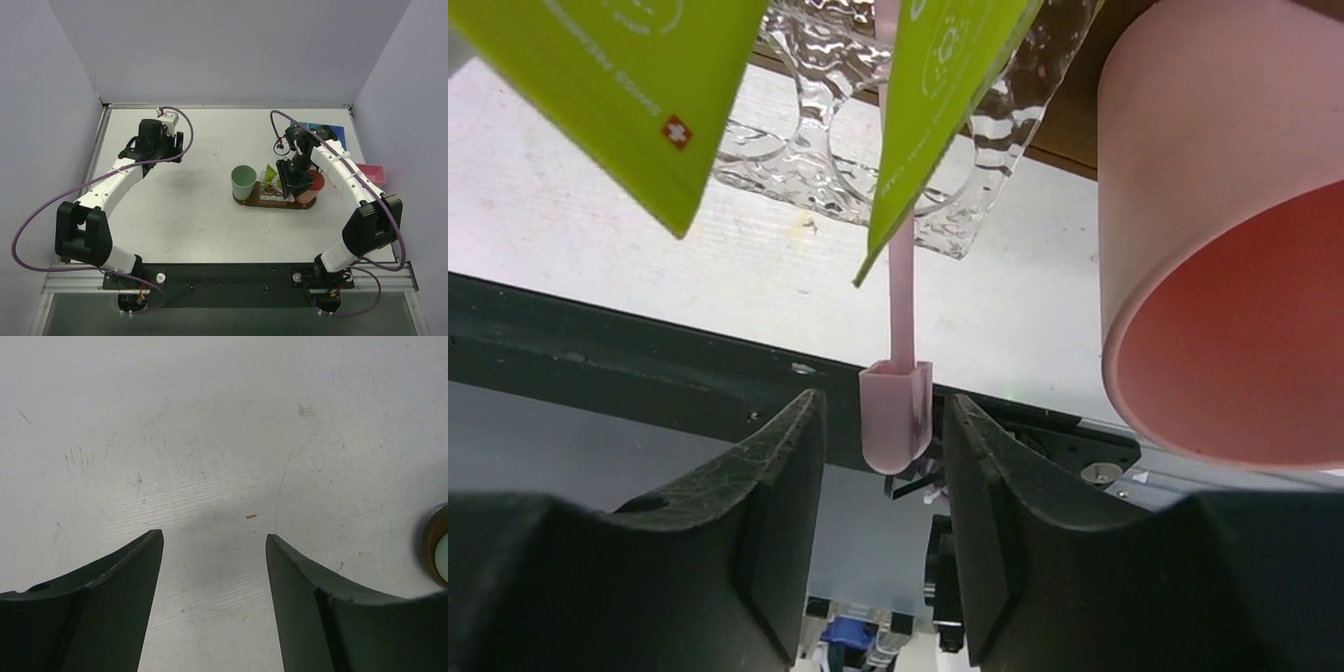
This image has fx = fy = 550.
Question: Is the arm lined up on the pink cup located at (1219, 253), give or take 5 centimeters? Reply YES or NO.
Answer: NO

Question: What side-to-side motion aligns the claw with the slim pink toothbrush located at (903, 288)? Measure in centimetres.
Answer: 0.6 centimeters right

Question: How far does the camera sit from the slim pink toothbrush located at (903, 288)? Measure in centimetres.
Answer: 13.7 centimeters

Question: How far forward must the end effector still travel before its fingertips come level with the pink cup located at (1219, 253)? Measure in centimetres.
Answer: 4.9 centimeters

